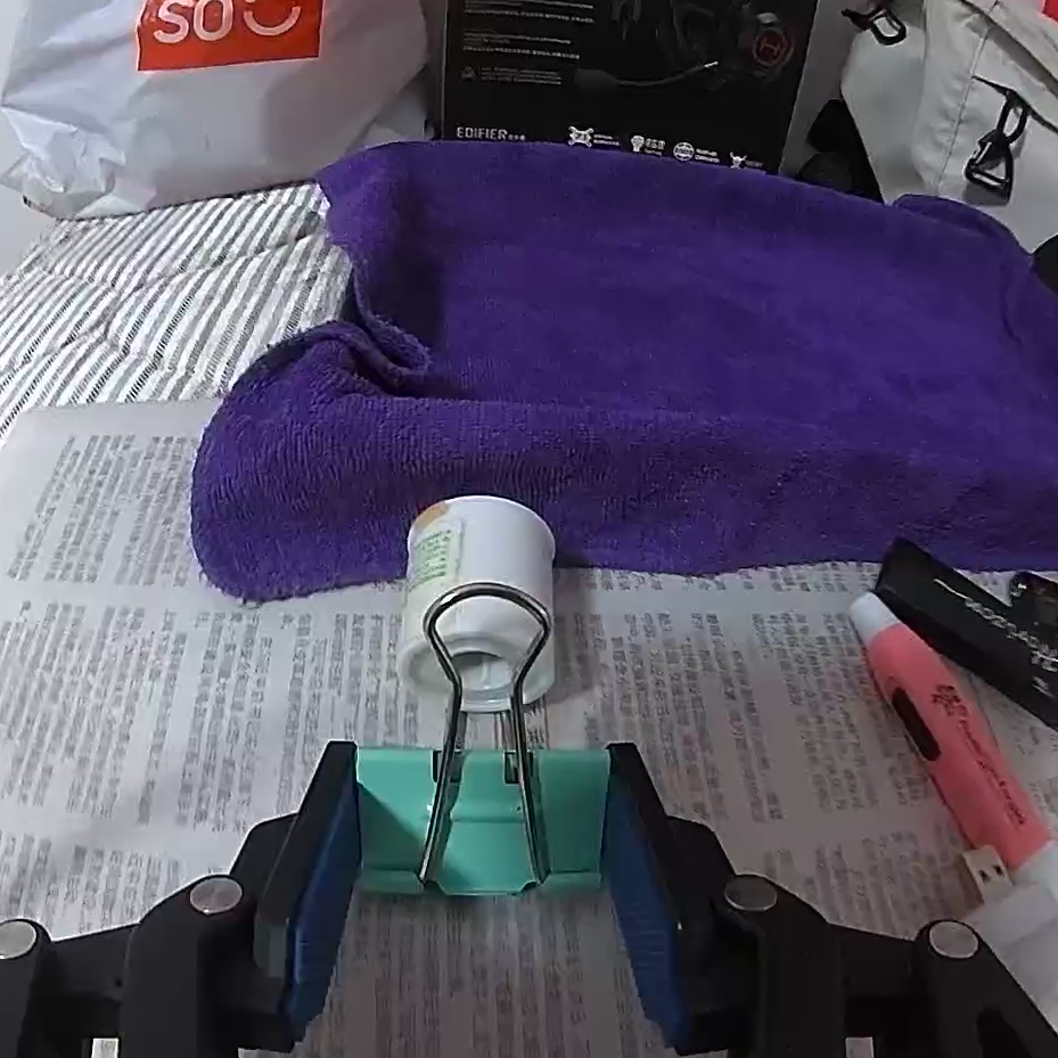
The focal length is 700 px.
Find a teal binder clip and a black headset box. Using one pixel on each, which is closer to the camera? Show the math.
Teal binder clip: at (468, 823), depth ~ 10.7 cm
Black headset box: at (671, 57), depth ~ 29.9 cm
Depths: 10.7 < 29.9
Closer to the camera: teal binder clip
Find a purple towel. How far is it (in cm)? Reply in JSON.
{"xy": [708, 370], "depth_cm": 21.0}
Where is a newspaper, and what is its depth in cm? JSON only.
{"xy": [89, 730], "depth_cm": 12.9}
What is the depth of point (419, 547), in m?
0.138
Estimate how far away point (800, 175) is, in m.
0.385
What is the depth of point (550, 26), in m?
0.289
